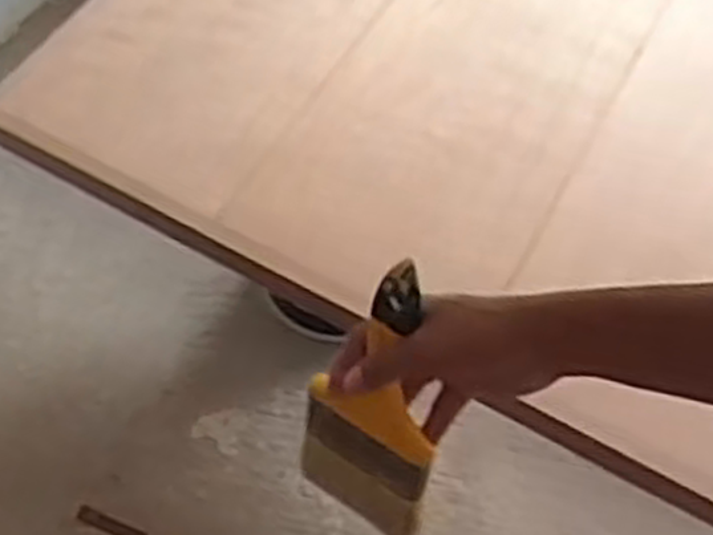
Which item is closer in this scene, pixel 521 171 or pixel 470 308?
pixel 470 308

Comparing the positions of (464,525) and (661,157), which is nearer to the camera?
(661,157)

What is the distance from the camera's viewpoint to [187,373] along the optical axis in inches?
67.98

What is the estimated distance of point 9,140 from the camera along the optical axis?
45.65 inches

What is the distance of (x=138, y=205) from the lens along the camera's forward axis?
1118mm

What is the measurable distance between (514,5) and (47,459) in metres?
0.96

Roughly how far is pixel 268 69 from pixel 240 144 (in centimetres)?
14.5

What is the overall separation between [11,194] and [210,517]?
0.71 metres

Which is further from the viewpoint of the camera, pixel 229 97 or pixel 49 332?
pixel 49 332

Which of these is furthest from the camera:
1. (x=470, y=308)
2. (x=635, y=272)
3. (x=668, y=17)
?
(x=668, y=17)

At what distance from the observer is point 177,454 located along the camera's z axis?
1.64 m

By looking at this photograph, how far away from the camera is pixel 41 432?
1623 millimetres

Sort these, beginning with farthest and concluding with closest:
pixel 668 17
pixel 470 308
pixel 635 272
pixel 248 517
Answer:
1. pixel 248 517
2. pixel 668 17
3. pixel 635 272
4. pixel 470 308

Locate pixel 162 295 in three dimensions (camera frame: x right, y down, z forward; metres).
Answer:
(-0.337, 0.049, 1.789)

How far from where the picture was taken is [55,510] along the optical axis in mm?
1558

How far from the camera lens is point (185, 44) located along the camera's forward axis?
49.49 inches

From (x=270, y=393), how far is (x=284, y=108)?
2.140 feet

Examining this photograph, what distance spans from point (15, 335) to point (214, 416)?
367 mm

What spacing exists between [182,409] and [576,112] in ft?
2.65

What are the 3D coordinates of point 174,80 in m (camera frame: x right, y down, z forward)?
(-0.217, -0.224, 1.225)

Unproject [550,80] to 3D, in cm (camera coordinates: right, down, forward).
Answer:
(22.9, -22.3, 126.6)

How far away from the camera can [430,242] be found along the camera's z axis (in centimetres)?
113.3

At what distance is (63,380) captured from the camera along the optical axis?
1.68 metres
